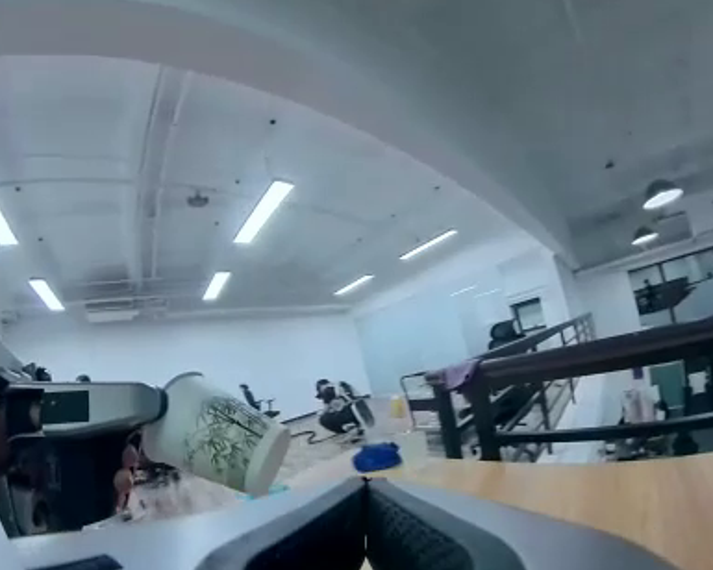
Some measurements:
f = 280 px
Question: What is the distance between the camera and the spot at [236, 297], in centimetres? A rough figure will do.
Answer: 597 cm from the camera.

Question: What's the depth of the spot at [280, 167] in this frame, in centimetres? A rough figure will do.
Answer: Depth: 356 cm.

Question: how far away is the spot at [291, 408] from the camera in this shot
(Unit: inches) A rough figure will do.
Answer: The spot at [291, 408] sits about 235 in away.

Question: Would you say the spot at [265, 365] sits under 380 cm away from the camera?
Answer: No

